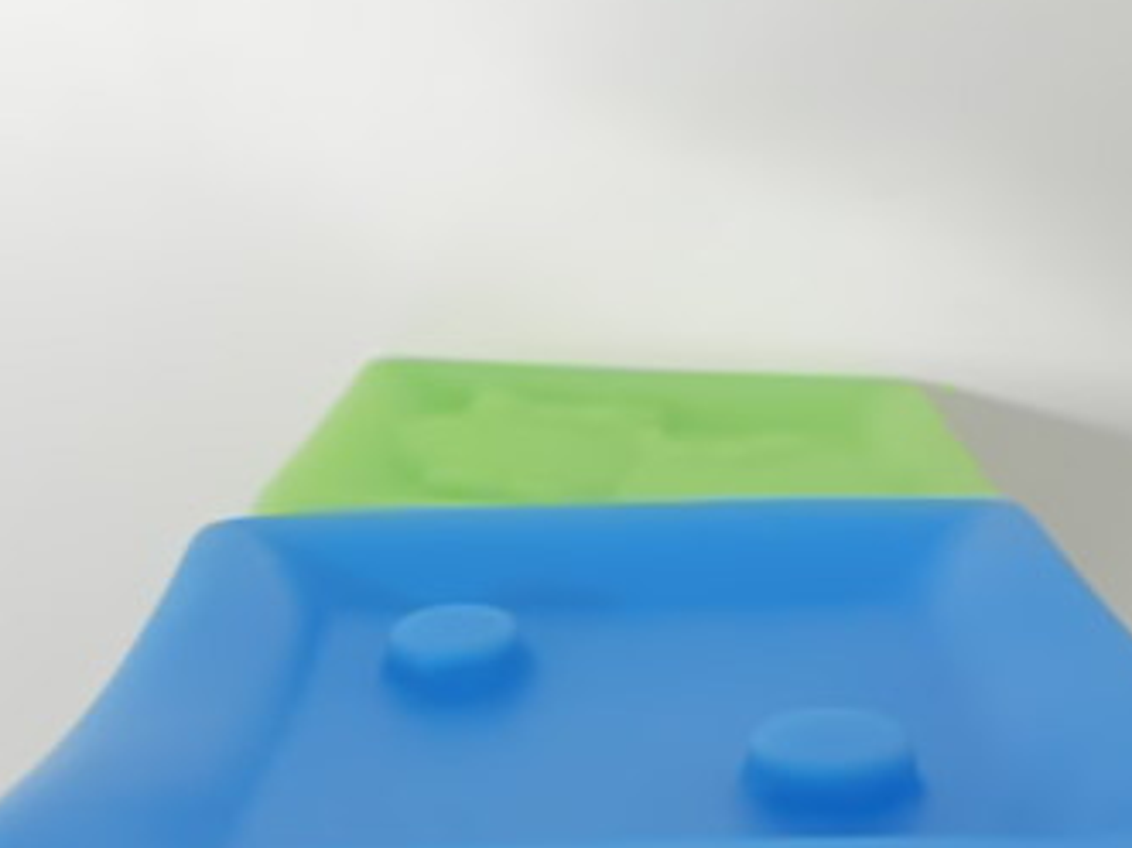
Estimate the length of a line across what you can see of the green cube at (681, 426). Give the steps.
True size ≈ 5.5 cm
Edges: (314, 436), (943, 420)
Size in pixels = √((943 − 314)² + (436 − 420)²) = 629 px
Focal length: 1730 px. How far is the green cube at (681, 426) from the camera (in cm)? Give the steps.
Depth = focal length × true size / size in pixels = 1730 × 5.5 / 629 = 15.1 cm
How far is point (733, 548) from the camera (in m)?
0.10
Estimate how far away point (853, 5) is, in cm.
15.6
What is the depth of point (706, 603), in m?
0.10
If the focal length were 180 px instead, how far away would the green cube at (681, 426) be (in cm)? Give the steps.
Depth = focal length × true size / size in pixels = 180 × 5.5 / 629 = 1.6 cm
